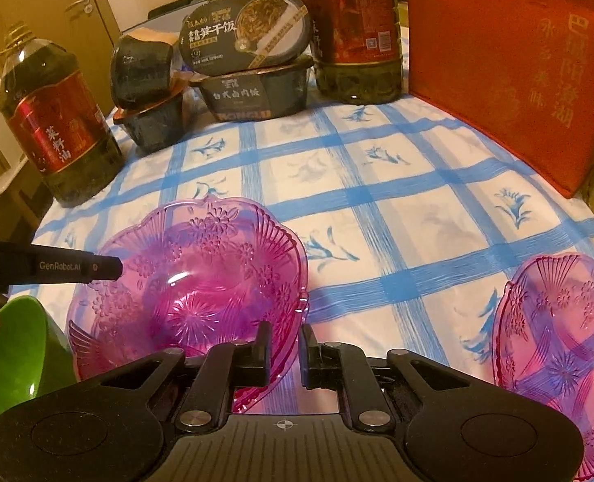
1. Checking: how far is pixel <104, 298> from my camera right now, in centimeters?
About 19.2 centimeters
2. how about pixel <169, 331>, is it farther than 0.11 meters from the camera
Yes
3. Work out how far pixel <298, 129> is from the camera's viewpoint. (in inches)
About 16.9 inches
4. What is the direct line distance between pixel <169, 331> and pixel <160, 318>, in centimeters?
About 1.5 centimeters
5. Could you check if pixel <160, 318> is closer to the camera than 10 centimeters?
No
